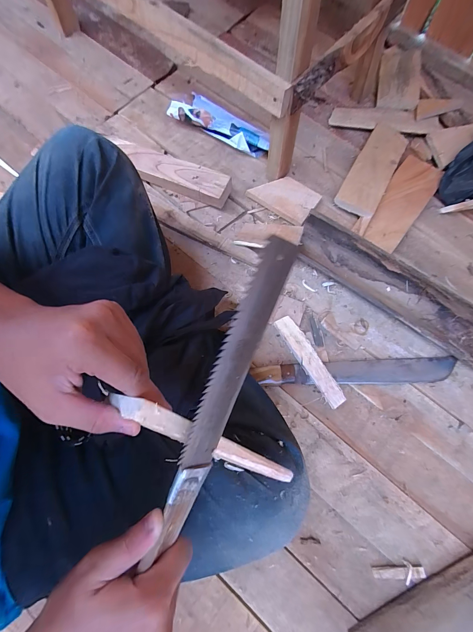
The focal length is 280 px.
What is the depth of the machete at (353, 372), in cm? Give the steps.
Edge pixels: (252, 376), (452, 370)
Actual size ≈ 35.7 cm
Apparent size = √((452 - 252)² + (376 - 370)²) = 200 px
Distance from the camera = focal length · actual size / apparent size = 280 · 35.7 / 200 = 50.0 cm
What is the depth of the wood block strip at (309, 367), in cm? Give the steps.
Edge pixels: (280, 318), (340, 405)
Actual size ≈ 18.6 cm
Apparent size = √((340 - 280)² + (405 - 318)²) = 106 px
Distance from the camera = focal length · actual size / apparent size = 280 · 18.6 / 106 = 49.1 cm
